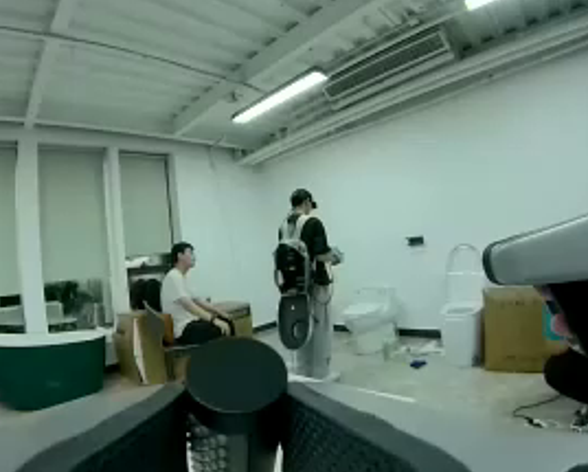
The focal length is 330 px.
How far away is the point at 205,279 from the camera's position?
3.970m

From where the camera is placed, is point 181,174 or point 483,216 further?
point 181,174

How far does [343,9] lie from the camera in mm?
2088

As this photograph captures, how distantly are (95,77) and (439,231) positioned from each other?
142.94 inches

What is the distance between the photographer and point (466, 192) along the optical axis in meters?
3.203

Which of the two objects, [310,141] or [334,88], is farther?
[310,141]

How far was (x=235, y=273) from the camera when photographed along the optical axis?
4.315 meters

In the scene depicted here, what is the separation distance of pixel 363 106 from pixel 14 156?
360.1 centimetres

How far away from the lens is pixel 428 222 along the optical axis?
3455 millimetres

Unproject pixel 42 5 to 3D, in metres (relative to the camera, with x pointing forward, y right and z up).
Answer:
(1.424, -1.502, 1.462)

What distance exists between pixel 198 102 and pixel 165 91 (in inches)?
15.47

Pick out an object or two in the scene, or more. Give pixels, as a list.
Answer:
- handle [229,466]

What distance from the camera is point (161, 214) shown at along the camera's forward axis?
3.791 metres

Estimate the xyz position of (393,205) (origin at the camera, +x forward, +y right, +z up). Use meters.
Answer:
(3.684, 1.110, 0.335)

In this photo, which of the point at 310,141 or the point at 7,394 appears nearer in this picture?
the point at 7,394

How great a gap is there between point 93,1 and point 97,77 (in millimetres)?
971

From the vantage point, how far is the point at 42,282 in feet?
8.565

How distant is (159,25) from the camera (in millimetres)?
1992
